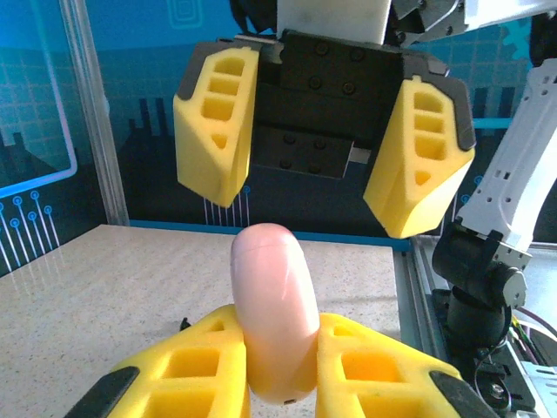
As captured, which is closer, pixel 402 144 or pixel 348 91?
pixel 402 144

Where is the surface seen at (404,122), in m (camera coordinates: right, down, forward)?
(0.045, -0.031, 0.120)

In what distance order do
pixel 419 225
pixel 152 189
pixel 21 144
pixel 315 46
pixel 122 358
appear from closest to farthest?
1. pixel 419 225
2. pixel 315 46
3. pixel 122 358
4. pixel 21 144
5. pixel 152 189

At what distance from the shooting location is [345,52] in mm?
148

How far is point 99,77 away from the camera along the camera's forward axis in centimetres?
78.5

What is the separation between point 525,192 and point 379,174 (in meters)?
0.291

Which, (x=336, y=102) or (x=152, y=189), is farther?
(x=152, y=189)

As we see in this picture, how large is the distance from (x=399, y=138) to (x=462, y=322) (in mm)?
366

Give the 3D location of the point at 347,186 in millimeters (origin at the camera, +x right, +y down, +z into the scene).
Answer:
(148, -46, 725)

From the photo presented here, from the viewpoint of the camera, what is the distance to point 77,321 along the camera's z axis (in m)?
0.494

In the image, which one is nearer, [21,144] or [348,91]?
[348,91]

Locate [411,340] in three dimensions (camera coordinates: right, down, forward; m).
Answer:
(0.177, 0.175, 0.449)

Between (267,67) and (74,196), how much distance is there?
0.774m

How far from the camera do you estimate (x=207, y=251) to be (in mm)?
694

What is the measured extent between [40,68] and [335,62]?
775 mm

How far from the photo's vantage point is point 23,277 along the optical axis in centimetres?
62.0

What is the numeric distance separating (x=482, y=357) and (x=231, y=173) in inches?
16.13

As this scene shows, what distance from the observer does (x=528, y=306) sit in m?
0.493

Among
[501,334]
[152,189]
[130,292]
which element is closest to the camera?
[501,334]

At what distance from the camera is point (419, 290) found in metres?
0.558

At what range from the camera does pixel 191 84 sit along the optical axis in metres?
0.121

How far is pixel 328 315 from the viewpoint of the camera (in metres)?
0.084

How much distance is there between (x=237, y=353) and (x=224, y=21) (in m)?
0.739
